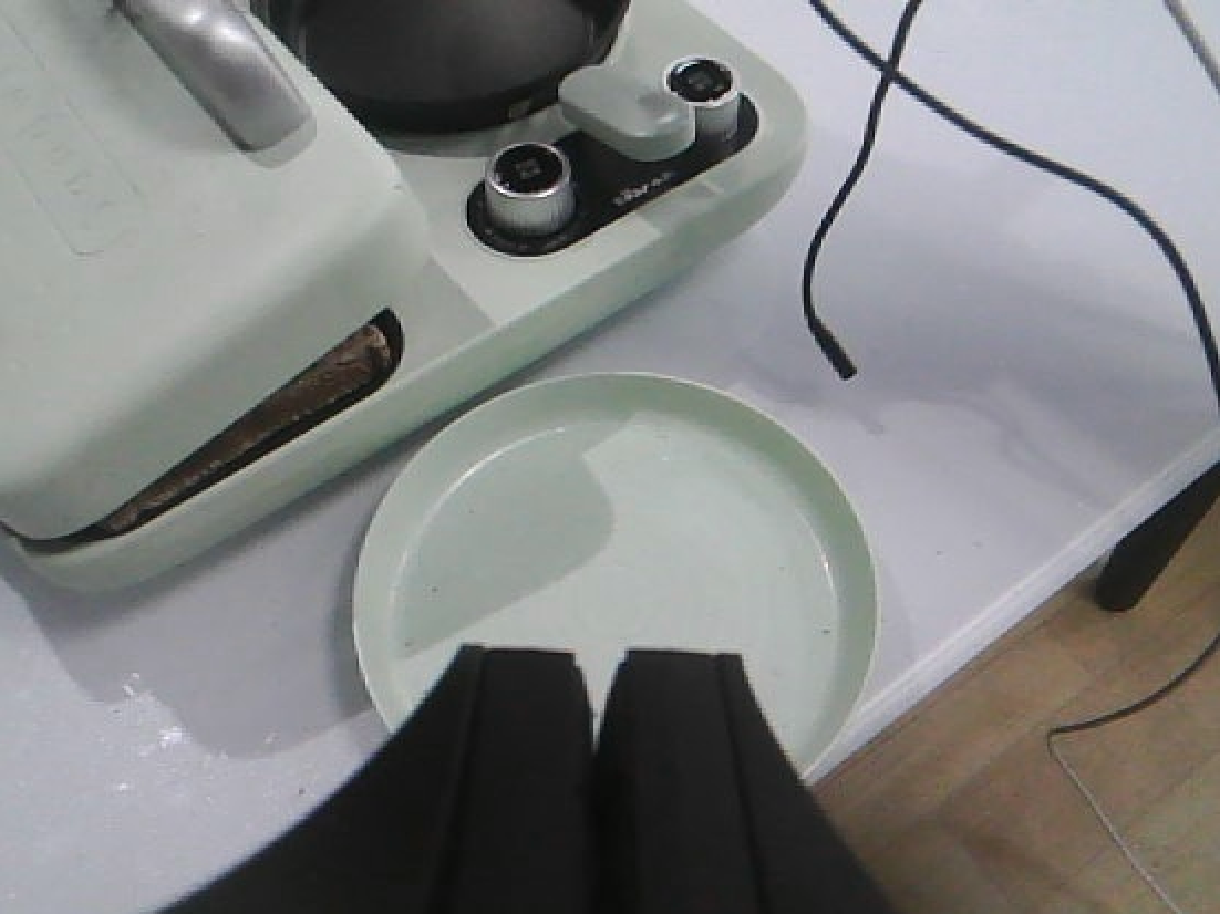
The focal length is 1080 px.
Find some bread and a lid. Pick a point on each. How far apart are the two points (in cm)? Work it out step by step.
Bread: at (246, 439), depth ~ 36.0 cm
Lid: at (114, 266), depth ~ 33.2 cm
Offset across the image ~ 6.0 cm
Depth offset = 36.0 - 33.2 = 2.8 cm
Total distance = sqrt(offset across the image**2 + depth offset**2) = sqrt(6.0**2 + 2.8**2) = 6.6 cm
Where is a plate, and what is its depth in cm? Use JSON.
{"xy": [616, 556], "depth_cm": 40.3}
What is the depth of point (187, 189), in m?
0.338
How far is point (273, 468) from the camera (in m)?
0.368
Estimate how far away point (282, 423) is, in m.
0.365
